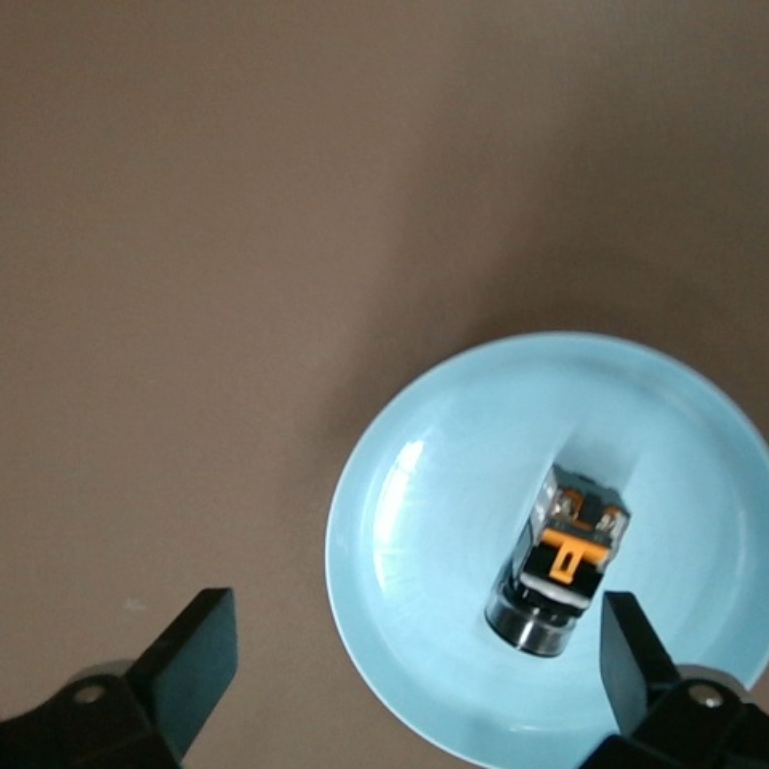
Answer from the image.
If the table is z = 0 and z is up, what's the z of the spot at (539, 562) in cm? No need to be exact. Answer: 4 cm
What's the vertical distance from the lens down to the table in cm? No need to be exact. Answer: 25 cm
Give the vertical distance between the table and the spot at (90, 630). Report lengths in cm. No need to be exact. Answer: 0 cm
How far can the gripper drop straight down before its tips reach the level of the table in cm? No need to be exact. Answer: 10 cm
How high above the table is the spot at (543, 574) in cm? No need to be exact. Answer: 4 cm
